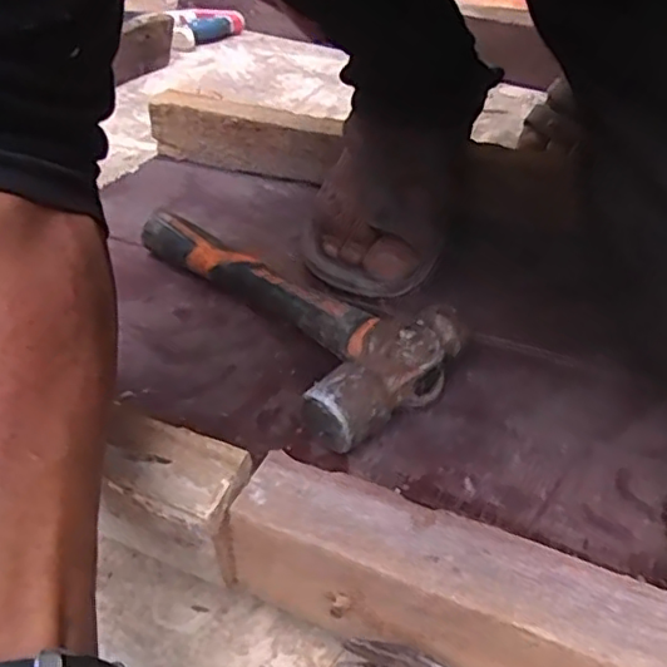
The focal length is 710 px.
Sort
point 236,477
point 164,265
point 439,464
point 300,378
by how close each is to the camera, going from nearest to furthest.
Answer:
point 236,477 → point 439,464 → point 300,378 → point 164,265

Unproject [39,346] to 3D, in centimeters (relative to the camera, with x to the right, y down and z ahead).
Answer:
(-9.2, 0.4, 22.3)

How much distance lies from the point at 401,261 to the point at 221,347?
0.452 feet

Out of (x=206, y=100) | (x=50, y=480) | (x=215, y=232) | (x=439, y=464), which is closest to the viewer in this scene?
(x=50, y=480)

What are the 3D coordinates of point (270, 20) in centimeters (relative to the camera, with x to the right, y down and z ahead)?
(-9.0, -44.6, 101.3)

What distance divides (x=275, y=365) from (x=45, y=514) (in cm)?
24.3

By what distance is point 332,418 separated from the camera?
14.28 inches

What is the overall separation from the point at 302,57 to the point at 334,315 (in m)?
0.652

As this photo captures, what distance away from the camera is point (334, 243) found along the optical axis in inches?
20.34

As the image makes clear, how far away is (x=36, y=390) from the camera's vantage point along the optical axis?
216 millimetres

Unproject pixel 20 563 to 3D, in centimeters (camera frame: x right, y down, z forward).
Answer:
(-8.2, 6.1, 18.7)

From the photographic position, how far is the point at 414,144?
0.501m

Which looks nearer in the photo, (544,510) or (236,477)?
(236,477)

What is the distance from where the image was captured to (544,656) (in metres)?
0.248

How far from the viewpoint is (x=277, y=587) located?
0.300m

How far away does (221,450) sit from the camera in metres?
0.303

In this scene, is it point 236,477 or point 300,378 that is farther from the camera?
point 300,378

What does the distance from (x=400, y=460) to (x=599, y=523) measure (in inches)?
4.05

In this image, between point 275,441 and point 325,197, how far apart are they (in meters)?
0.224

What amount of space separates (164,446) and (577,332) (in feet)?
0.899

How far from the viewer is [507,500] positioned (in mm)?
360

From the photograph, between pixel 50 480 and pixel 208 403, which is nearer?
pixel 50 480

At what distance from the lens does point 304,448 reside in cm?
39.0
